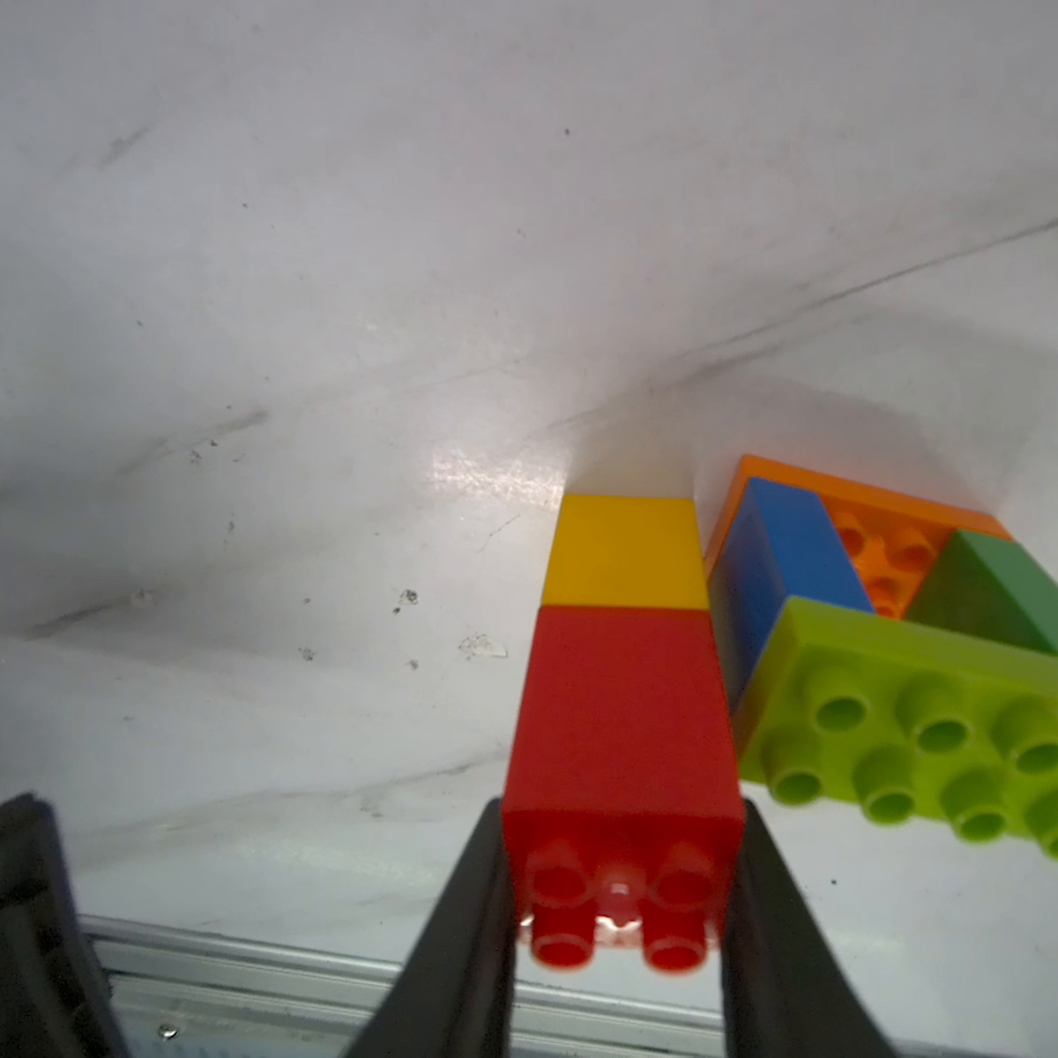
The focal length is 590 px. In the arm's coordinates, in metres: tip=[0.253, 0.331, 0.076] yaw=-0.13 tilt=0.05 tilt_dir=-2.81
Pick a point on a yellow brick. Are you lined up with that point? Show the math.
Yellow brick: at (624, 549)
Where the gripper would land: (620, 844)
Gap right in the image ≈ -0.002 m
Gap up in the image ≈ 0.025 m
Image right, in the arm's axes = (cos(yaw), sin(yaw)) = (cos(-0.13), sin(-0.13)) = (0.992, -0.130)
Image up, in the arm's axes = (-sin(yaw), cos(yaw)) = (0.130, 0.992)
Move = gap right × image right + gap up × image up = -0.002 × (0.992, -0.130) + 0.025 × (0.130, 0.992) = (0.001, 0.025) m
Goal = tip + move = (0.253, 0.331) + (0.001, 0.025) = (0.254, 0.356) m
Length of the move = √(0.001² + 0.025²) = 0.025 m
Lined up (within 0.02 m)? 0.025 ≥ 0.02, so no
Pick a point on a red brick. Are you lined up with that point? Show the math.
Red brick: at (620, 733)
Where the gripper would land: (620, 844)
Gap right in the image ≈ -0.001 m
Gap up in the image ≈ 0.024 m
Image right, in the arm's axes = (cos(yaw), sin(yaw)) = (cos(-0.13), sin(-0.13)) = (0.992, -0.130)
Image up, in the arm's axes = (-sin(yaw), cos(yaw)) = (0.130, 0.992)
Move = gap right × image right + gap up × image up = -0.001 × (0.992, -0.130) + 0.024 × (0.130, 0.992) = (0.002, 0.024) m
Goal = tip + move = (0.253, 0.331) + (0.002, 0.024) = (0.255, 0.355) m
Length of the move = √(0.002² + 0.024²) = 0.024 m
Lined up (within 0.02 m)? 0.024 ≥ 0.02, so no
